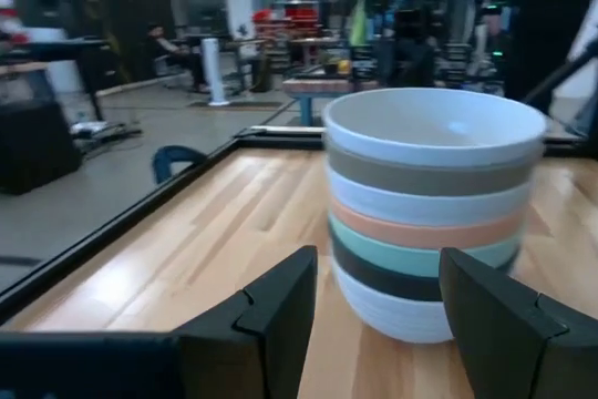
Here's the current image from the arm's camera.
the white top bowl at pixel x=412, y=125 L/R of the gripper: right
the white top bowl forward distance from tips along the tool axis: 22.2 cm
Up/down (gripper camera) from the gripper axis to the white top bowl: up
